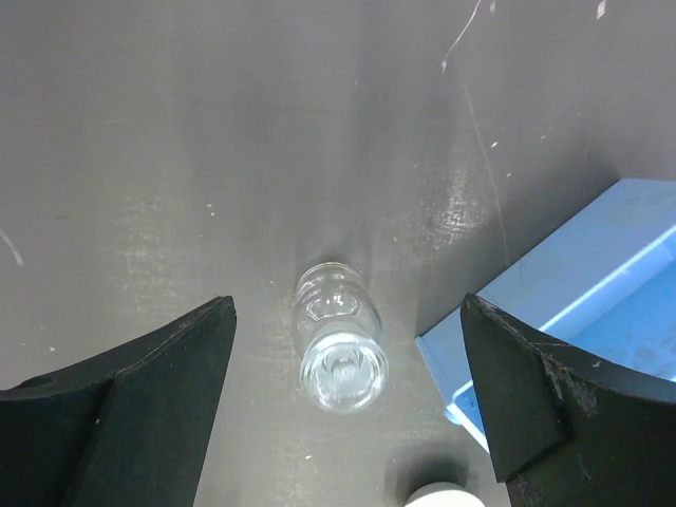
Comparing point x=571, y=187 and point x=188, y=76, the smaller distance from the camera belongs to point x=188, y=76.
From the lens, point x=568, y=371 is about 7.9 cm away.
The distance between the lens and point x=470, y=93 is 23.1 cm.
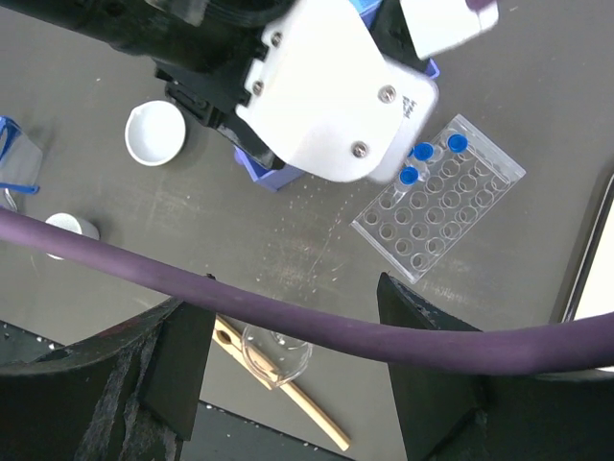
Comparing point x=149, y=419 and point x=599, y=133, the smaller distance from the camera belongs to point x=149, y=419.
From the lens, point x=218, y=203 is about 38.2 cm away.
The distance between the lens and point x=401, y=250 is 35.5 cm.
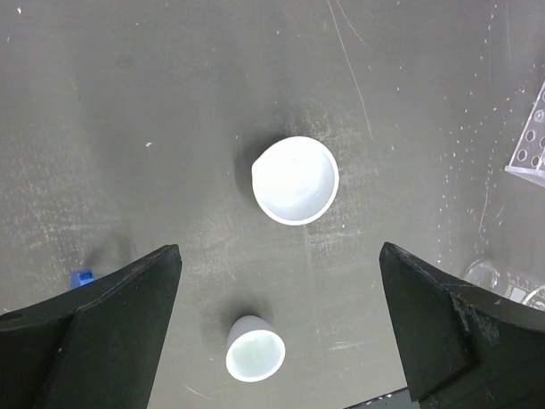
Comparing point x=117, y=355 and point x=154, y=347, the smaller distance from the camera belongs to point x=117, y=355.
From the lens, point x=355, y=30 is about 26.6 cm away.
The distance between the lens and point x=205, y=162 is 26.1 cm.
